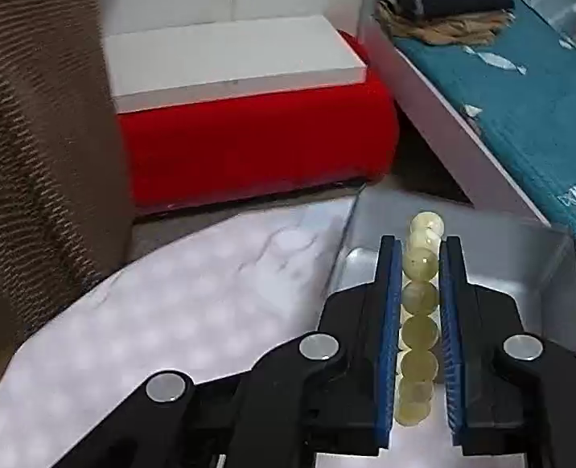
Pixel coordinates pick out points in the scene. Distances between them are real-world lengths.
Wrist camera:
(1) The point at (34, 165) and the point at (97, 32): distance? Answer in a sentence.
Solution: The segment joining the point at (34, 165) and the point at (97, 32) has a length of 0.419m.
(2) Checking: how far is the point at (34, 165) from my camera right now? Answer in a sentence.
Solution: The z-distance from the camera to the point at (34, 165) is 0.537m.
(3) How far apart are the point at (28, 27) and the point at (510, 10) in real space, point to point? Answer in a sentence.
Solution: The point at (28, 27) and the point at (510, 10) sit about 1.166m from each other.
